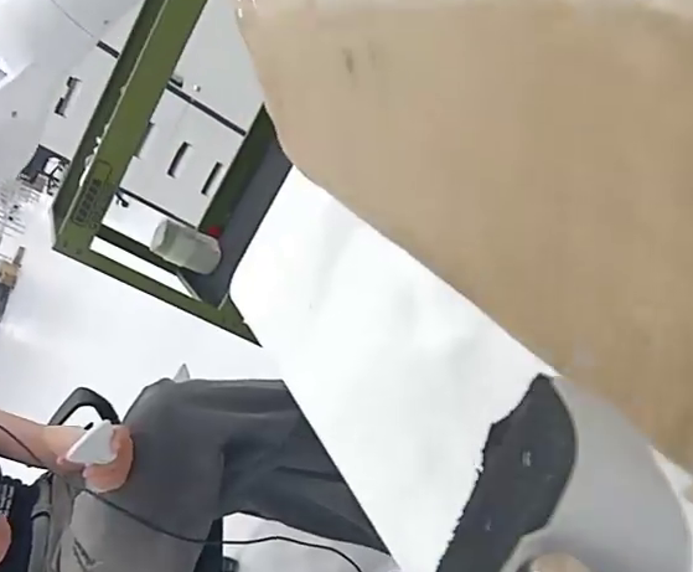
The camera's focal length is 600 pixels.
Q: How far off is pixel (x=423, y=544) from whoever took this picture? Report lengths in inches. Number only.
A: 14.8
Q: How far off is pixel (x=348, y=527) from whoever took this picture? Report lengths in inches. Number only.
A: 31.0
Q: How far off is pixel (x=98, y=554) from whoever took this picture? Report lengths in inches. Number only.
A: 28.4
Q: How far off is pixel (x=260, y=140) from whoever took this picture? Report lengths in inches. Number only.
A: 54.9
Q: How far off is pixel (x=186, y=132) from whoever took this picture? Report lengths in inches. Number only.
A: 78.4
